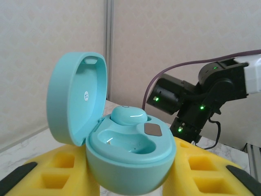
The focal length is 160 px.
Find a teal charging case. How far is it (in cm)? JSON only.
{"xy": [126, 159], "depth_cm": 5.3}
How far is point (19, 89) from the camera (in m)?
0.531
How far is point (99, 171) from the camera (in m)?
0.059
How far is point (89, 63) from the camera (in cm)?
7.2
